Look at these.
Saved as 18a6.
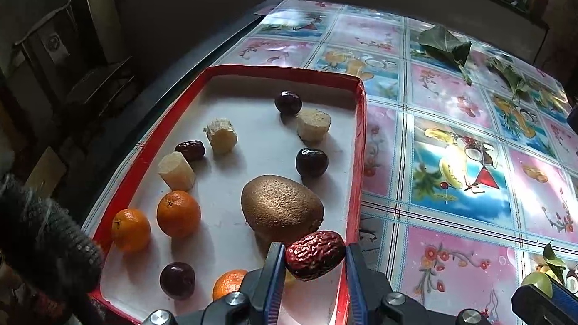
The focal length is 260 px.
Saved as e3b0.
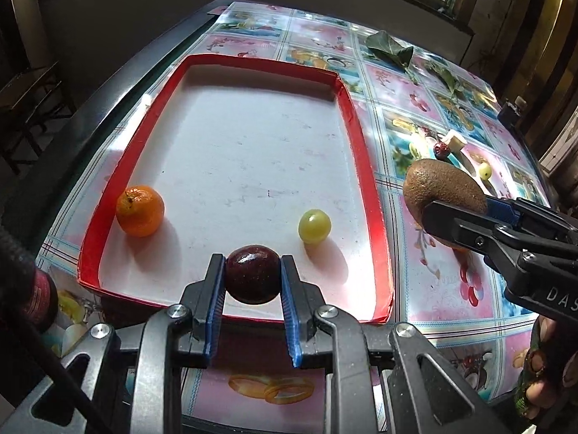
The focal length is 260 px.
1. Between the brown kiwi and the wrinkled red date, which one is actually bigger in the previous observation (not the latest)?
brown kiwi
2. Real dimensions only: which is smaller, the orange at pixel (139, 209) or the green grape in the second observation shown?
green grape
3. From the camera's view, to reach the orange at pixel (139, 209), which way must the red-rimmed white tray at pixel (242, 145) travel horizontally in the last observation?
left
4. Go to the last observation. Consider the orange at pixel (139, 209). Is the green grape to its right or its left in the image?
right
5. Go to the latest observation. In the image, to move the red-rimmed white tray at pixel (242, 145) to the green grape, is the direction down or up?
down
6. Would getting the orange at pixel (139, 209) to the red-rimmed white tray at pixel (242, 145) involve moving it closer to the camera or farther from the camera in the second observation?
farther
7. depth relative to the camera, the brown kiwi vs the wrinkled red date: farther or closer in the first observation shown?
farther
